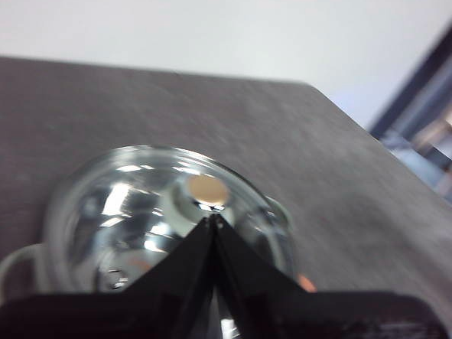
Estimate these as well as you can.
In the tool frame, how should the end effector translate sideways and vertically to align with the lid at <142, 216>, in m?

0.08 metres left, then 0.12 metres down

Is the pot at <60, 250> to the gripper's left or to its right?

Left

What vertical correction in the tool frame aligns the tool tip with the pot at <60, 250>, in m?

0.09 metres down

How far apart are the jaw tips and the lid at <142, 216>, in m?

~0.26 metres

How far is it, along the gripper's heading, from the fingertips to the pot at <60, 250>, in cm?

~13 centimetres

